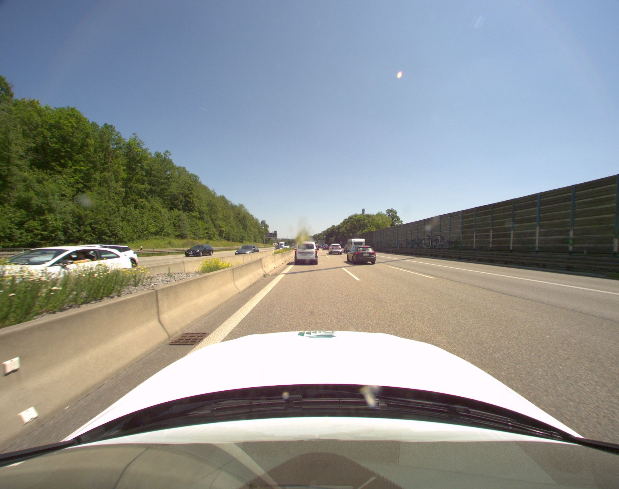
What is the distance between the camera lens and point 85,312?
102 inches

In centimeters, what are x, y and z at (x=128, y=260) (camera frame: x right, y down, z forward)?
(-667, 61, 835)

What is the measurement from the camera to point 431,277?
34.3 ft

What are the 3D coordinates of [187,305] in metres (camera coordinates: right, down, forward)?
(-2.48, 1.22, 4.54)

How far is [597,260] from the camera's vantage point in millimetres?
12412

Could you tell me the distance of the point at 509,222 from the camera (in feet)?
59.2

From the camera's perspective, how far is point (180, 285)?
4.37 metres

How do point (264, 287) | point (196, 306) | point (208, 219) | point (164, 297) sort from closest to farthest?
1. point (164, 297)
2. point (196, 306)
3. point (264, 287)
4. point (208, 219)

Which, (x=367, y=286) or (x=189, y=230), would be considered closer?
(x=367, y=286)

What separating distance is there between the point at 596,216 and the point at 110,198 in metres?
49.0

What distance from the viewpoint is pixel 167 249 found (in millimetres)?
33400

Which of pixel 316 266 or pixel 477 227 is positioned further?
pixel 477 227

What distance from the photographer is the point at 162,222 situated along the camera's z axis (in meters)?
43.7

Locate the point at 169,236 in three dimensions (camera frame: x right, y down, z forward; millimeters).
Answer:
(-28642, -1297, 45999)

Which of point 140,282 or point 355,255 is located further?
point 355,255

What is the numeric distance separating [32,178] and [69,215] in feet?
15.5

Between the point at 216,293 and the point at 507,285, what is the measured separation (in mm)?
9659

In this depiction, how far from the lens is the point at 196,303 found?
4.83m

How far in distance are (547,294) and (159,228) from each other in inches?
2007

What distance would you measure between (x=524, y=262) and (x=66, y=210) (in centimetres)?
4501

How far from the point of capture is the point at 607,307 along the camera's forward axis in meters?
5.44

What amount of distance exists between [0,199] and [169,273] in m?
36.9

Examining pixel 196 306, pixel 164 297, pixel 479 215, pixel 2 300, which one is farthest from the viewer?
pixel 479 215
